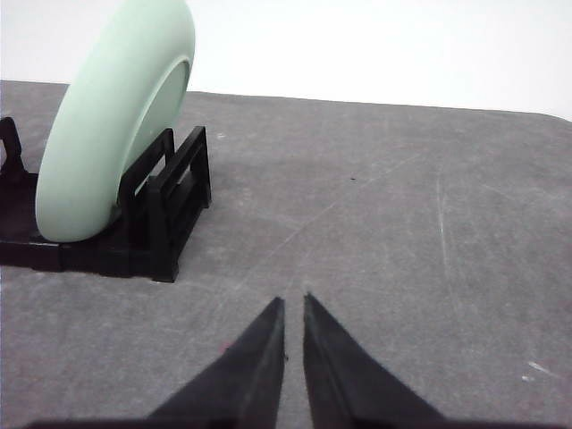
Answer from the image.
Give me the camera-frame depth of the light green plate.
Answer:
8.8 inches
